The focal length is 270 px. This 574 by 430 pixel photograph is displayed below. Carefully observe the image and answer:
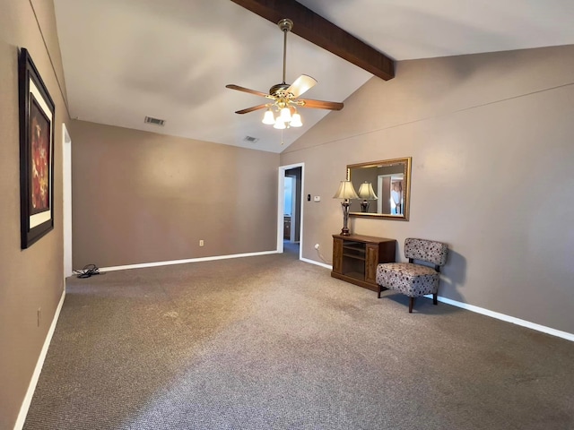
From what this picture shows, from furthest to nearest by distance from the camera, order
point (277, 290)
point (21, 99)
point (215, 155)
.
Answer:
point (215, 155)
point (277, 290)
point (21, 99)

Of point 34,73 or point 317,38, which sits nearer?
point 34,73

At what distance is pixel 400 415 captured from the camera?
1592 mm

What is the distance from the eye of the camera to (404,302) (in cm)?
342

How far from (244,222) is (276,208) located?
920 mm

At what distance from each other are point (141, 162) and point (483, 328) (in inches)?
214

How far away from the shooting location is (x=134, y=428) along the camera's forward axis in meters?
1.44

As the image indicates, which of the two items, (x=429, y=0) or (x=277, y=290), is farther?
(x=277, y=290)

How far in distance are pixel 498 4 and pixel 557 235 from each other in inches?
85.4

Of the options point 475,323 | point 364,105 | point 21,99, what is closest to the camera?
point 21,99

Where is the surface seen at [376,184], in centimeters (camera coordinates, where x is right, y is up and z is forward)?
(143, 50, 429)

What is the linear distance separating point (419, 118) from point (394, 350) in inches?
119

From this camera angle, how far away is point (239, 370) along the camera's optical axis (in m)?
1.97

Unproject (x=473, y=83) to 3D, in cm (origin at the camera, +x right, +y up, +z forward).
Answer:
(221, 156, 318)

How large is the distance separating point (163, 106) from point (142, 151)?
1.03 metres

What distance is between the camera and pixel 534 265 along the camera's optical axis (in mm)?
2760

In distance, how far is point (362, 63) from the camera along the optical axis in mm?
3531

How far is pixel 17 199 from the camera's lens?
1461 millimetres

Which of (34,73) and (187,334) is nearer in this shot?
(34,73)

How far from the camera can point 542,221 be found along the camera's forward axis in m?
2.71

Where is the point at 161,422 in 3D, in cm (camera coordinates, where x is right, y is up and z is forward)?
(-69, -115, 149)

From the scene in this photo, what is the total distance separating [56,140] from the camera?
2.66 meters

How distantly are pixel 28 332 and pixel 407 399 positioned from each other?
7.90 feet
